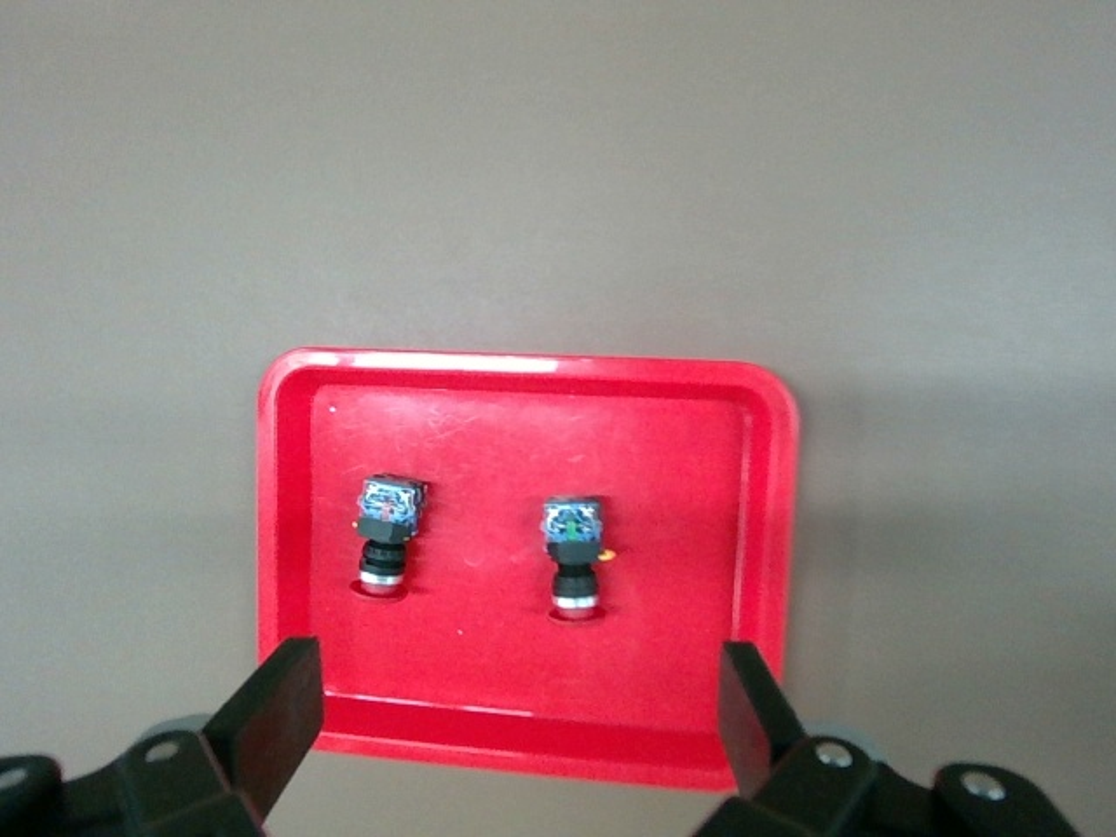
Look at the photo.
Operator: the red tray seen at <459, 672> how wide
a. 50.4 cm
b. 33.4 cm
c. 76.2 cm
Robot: b.
